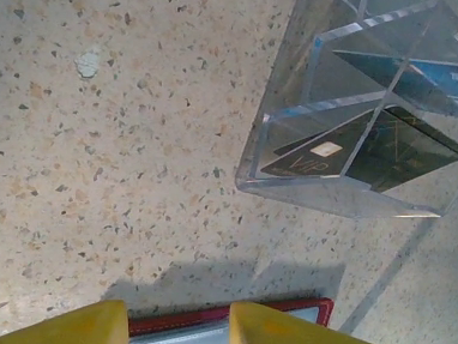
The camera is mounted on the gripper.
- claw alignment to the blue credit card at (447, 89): right: 10 cm / up: 1 cm
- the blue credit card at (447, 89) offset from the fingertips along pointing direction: 11 cm
